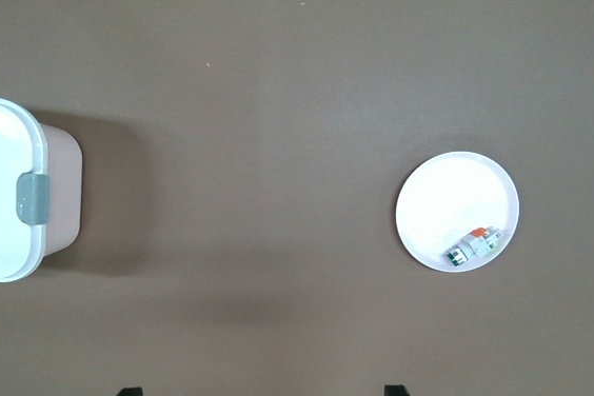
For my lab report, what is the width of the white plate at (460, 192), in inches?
7.3 inches
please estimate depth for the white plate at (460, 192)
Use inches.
24.7 inches
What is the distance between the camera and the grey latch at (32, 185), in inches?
20.1 inches
